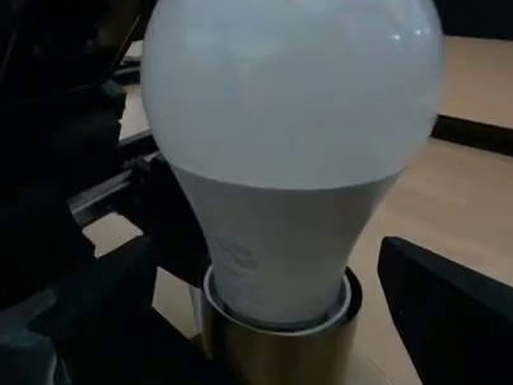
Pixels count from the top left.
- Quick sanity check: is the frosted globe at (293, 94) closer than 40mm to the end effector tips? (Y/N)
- N
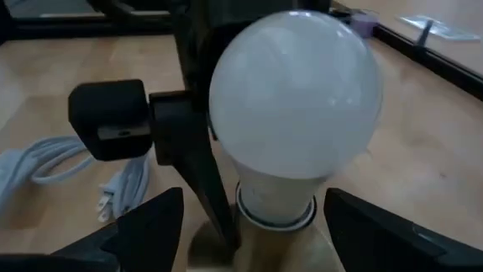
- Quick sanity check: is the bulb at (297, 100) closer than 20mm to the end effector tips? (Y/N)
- N
